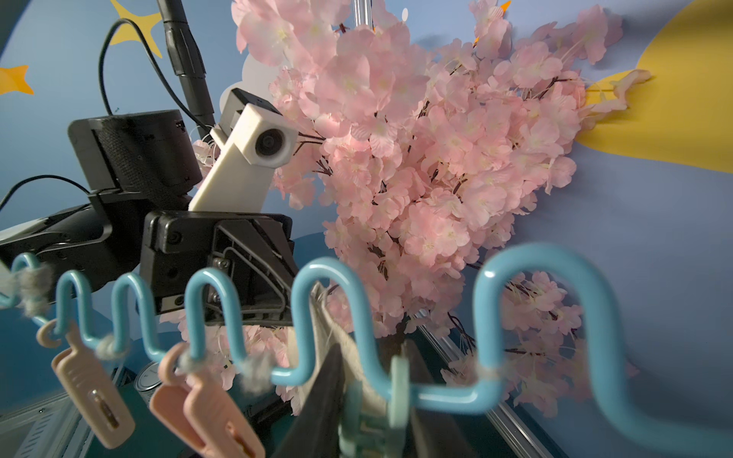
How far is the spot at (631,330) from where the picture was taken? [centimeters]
27.5 centimeters
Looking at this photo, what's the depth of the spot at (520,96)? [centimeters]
28.0 centimeters
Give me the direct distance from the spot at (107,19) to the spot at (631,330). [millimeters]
879 millimeters
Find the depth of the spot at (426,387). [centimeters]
7.2 centimeters
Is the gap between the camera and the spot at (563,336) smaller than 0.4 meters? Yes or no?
yes
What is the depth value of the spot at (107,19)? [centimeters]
45.2 centimeters
